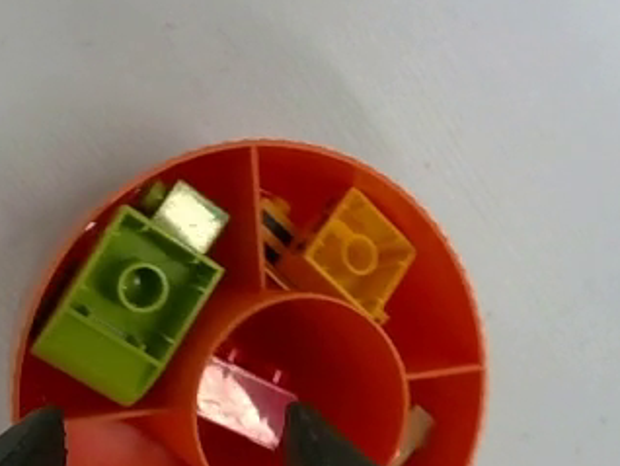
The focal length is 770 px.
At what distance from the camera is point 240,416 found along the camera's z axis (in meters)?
0.223

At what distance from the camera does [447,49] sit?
369 mm

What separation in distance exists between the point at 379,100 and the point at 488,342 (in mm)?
123

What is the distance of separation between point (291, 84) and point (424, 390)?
143 millimetres

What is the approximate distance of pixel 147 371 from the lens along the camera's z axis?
0.202 m

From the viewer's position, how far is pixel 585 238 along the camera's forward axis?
399mm

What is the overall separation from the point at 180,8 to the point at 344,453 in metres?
0.245

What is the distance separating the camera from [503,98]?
15.00 inches

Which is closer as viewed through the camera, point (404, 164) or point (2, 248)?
point (2, 248)

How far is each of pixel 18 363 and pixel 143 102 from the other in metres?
0.142

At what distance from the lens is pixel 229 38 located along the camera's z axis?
0.325 meters

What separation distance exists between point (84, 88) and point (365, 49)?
4.89 inches

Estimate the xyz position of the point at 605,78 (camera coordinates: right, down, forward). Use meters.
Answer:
(0.141, -0.073, 0.407)

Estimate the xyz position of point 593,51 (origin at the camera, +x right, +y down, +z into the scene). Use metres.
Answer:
(0.135, -0.086, 0.404)

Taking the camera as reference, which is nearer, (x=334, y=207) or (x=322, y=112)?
(x=334, y=207)

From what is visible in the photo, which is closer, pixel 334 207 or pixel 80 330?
pixel 80 330

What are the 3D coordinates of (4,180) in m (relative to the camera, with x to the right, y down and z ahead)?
(-0.116, -0.021, 0.285)

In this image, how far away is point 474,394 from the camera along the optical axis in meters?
0.256

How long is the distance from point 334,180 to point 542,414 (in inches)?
7.83

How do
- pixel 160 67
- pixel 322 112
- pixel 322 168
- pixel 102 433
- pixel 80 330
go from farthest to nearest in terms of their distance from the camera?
pixel 322 112, pixel 160 67, pixel 102 433, pixel 322 168, pixel 80 330

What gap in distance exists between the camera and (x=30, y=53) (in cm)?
29.1

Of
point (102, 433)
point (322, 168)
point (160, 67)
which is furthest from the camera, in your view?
point (160, 67)

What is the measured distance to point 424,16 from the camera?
0.365 metres
